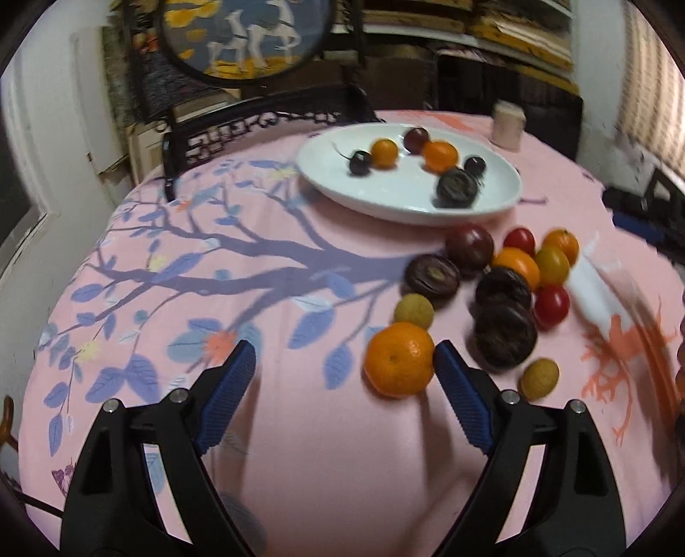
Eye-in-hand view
Is the distance from the camera to the white oval plate at (385, 205) smaller than the distance from the camera to the point at (449, 79)? Answer: yes
Under 160 millimeters from the camera, the mandarin at (399, 359)? Answer: yes
What distance is the point at (322, 497) from the camera at? Report lengths in mm. Answer: about 92 millimeters
Estimate depth: the point at (479, 76). Report lengths in mm. Answer: about 1724 millimeters
Tell me the distance from the camera to the point at (177, 360). Report lengths in mm. Answer: about 146 millimeters
the point at (255, 247) further than 400 millimeters from cam Answer: no
what is distance of the point at (402, 171) to the camera
Report lengths in mm. Answer: about 296 millimeters
I want to know how far the point at (294, 342) is from the camera. Report lengths in mm. Answer: about 155 millimeters
